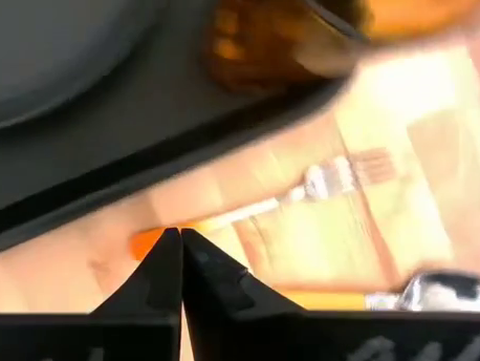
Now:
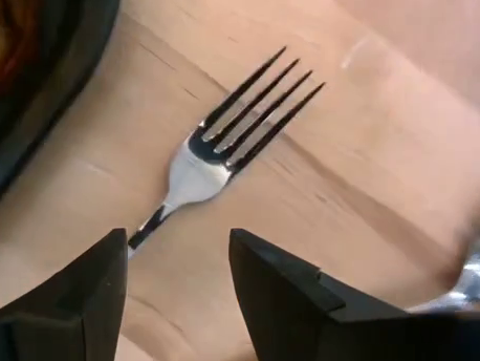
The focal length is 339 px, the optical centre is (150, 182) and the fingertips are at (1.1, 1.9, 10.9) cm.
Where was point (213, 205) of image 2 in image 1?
[316, 204]
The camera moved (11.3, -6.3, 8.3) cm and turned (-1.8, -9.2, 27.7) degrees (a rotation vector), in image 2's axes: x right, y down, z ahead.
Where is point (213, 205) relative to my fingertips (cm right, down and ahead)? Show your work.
Match in image 1: (316, 204)
Lens distortion: small
With the camera's turn undone = (316, 204) rotated by (1.8, 9.2, -27.7) degrees = (376, 94)
Parallax in x = 376 - 213 = 163 px
Pixels from centre = 376 - 150 = 226 px
Depth = (focal length * move right - pixels from centre * move ahead) / parallax = (339 * 11.3 - 226 * 8.3) / 163 = (3830.7 - 1875.8) / 163 = 1954.9 / 163 = 12.0 cm
Right of the camera = (x - centre x) * depth / focal length = (213 - 150) * 12.0 / 339 = 2.2 cm
Down from the camera = (y - centre y) * depth / focal length = (205 - 182) * 12.0 / 339 = 0.8 cm
From the fingertips = (right, down, depth) - fingertips = (2.2, 0.8, 12.0) - (1.1, 1.9, 10.9) = (1.1, -1.1, 1.1) cm
Would closing now pinch that exact spot? maybe
